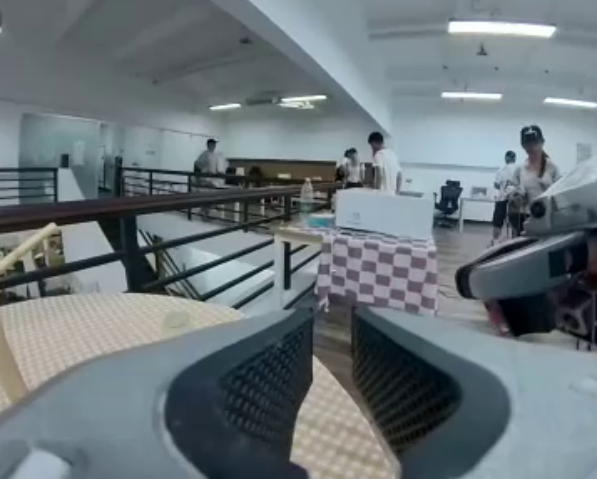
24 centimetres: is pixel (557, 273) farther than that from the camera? No.
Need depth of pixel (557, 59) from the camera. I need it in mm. 2340 millimetres.
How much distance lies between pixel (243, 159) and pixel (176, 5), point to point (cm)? 410.8 centimetres.
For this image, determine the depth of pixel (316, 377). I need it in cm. 49.0 centimetres.
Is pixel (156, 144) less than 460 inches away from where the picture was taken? Yes.
